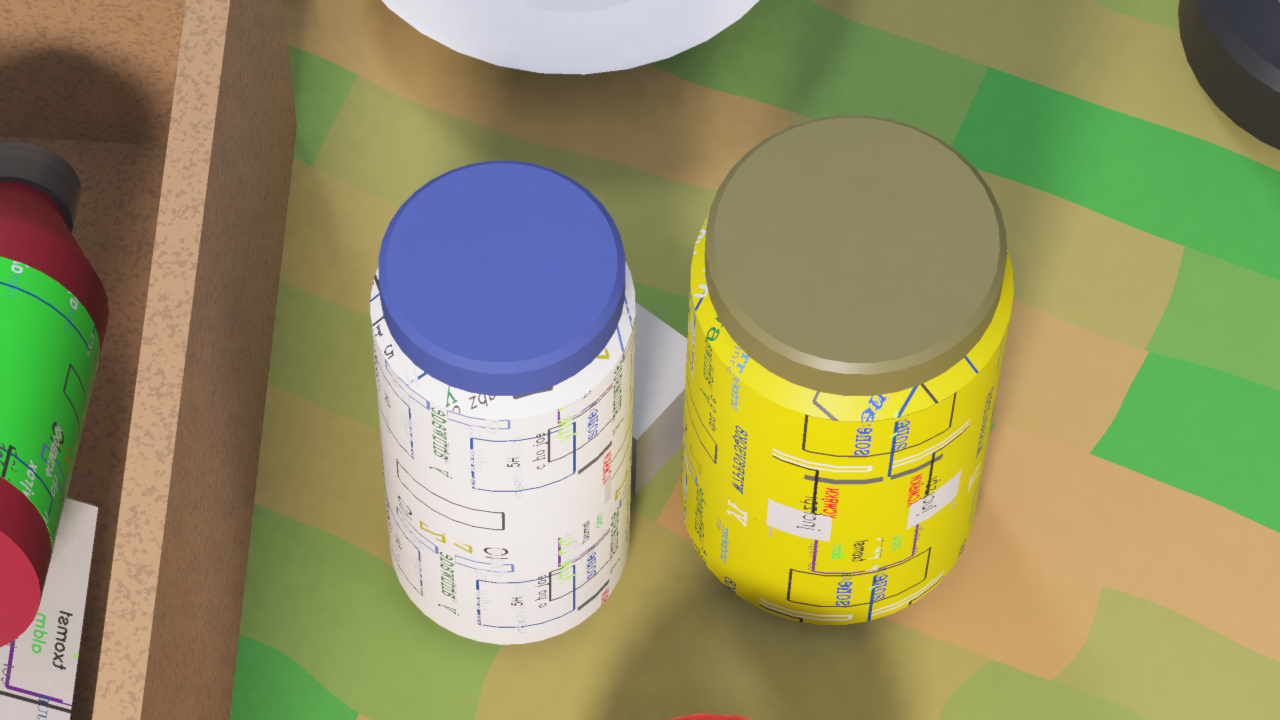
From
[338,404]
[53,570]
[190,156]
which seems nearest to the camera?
[190,156]

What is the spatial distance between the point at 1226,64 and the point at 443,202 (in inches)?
10.98

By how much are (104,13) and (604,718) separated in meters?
0.234

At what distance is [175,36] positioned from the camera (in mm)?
1171

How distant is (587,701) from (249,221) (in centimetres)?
15.6

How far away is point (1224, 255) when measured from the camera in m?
1.212

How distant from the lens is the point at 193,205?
1017 mm

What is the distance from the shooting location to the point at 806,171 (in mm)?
1059

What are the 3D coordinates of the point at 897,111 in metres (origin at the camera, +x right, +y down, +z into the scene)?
(0.074, -0.072, 1.234)

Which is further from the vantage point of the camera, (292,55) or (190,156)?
(292,55)

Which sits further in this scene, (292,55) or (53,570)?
(292,55)

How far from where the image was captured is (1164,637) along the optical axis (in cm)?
115.3

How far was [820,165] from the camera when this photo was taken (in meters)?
1.059

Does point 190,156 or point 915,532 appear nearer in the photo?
point 190,156

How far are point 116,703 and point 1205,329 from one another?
0.379 meters

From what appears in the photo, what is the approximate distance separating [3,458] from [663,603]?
20.7 centimetres

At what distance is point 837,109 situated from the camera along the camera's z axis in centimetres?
123.4

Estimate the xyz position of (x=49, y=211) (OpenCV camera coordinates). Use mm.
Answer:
(-152, -38, 1102)

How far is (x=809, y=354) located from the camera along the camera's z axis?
1.033 m

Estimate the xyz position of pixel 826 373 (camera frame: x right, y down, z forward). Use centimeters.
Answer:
(4.5, 0.3, 103.4)

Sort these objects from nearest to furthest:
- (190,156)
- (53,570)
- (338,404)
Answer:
(190,156) < (53,570) < (338,404)

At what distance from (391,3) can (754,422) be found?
223 millimetres

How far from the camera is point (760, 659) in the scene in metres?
1.149
